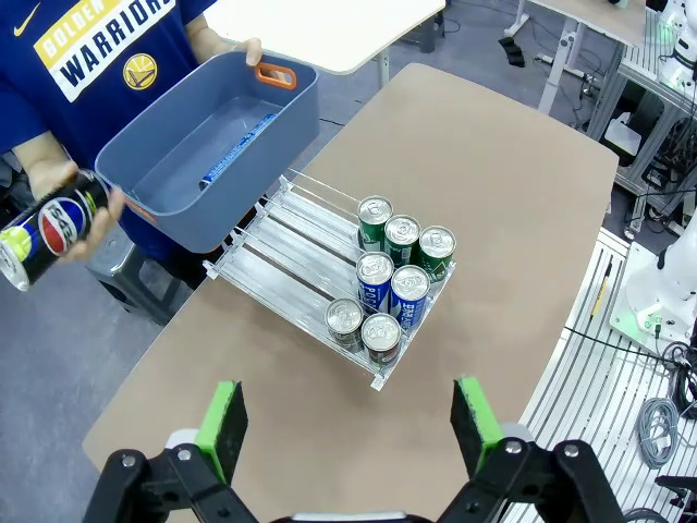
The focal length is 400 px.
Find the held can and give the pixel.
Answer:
[49,223]

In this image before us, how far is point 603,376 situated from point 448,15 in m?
2.84

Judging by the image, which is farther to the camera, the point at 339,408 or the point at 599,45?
the point at 599,45

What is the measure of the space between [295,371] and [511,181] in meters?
0.56

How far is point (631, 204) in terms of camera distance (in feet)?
5.47

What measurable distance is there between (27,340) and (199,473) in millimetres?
2327

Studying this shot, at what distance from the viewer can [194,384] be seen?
61.6 centimetres

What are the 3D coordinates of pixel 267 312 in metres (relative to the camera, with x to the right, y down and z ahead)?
(-0.142, 0.082, 0.666)

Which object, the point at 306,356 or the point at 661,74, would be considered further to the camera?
the point at 661,74

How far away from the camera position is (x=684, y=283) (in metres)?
0.55

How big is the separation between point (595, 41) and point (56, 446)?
4.42 m

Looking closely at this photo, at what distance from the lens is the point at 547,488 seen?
8.8 cm

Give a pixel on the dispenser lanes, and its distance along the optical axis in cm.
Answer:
(285, 233), 72.5 cm

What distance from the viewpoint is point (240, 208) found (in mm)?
456

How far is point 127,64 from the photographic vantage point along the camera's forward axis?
49.0 cm

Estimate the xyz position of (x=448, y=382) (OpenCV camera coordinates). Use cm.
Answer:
(15.5, 18.6, 58.6)

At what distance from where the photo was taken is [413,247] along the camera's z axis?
557 millimetres

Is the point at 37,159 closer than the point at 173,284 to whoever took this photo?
Yes

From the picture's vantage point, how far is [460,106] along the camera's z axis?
0.86m
